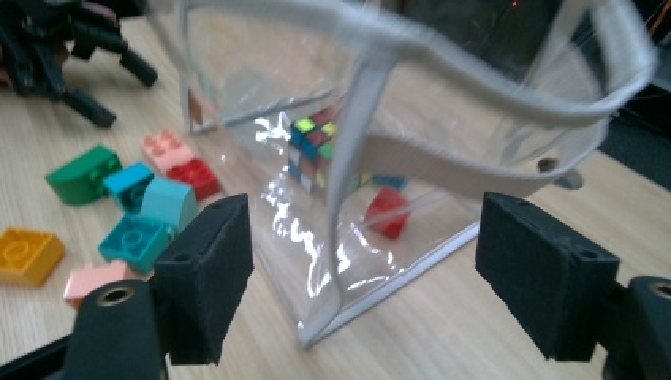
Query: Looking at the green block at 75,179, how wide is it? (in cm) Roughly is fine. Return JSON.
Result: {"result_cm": 4}
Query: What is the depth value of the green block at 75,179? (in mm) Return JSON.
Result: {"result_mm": 261}
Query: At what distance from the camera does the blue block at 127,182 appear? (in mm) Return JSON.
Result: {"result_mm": 263}
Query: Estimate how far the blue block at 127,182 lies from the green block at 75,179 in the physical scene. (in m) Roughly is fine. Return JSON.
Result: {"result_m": 0.04}
